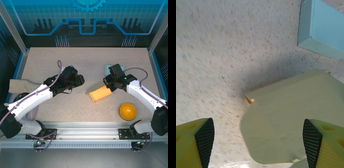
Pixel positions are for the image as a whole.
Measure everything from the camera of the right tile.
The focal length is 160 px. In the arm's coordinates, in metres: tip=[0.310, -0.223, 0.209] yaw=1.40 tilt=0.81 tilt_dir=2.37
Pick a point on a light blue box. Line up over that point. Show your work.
Light blue box: at (327, 28)
Where the gripper would land: (197, 106)
Error right in the image ~ 0.268 m
Error up in the image ~ 0.171 m
Image right, in the arm's axes = (cos(yaw), sin(yaw)) = (cos(1.40), sin(1.40)) = (0.170, 0.985)
Image up, in the arm's axes = (-sin(yaw), cos(yaw)) = (-0.985, 0.170)
Move = error right * image right + error up * image up = 0.268 * (0.170, 0.985) + 0.171 * (-0.985, 0.170) = (-0.123, 0.293) m
Target = tip + move = (0.310, -0.223) + (-0.123, 0.293) = (0.187, 0.070) m
Distance to move = sqrt((-0.123)**2 + 0.293**2) = 0.318 m
Lined up already (within 0.02 m)? 0.318 >= 0.02, so no
